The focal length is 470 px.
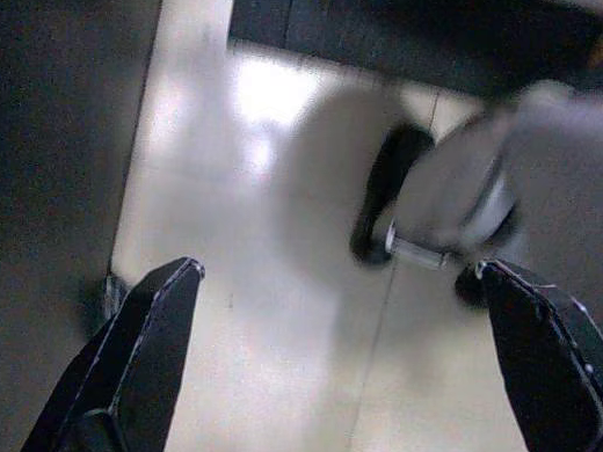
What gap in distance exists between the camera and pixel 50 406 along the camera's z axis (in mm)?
69

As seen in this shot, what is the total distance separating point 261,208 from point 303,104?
0.142 m

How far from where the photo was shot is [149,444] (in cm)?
8.1

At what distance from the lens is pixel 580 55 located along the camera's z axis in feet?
1.895

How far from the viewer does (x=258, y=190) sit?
0.612m

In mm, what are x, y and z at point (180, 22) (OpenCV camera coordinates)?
(-146, -246, 565)

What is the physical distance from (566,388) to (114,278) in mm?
611

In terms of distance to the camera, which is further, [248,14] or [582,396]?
[248,14]

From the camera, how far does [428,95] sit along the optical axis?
595 mm

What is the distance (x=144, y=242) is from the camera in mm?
615

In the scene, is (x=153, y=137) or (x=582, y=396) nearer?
(x=582, y=396)

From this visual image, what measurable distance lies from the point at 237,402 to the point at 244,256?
0.696 feet

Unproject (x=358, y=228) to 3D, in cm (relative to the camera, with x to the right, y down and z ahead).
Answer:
(7.6, 0.3, 62.9)

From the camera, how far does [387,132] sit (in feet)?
1.982

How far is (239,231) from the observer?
62.0 centimetres

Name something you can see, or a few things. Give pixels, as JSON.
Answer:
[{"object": "black caster wheel", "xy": [382, 197]}, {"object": "dark mat", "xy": [422, 19]}]

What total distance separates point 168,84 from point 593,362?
0.577 metres
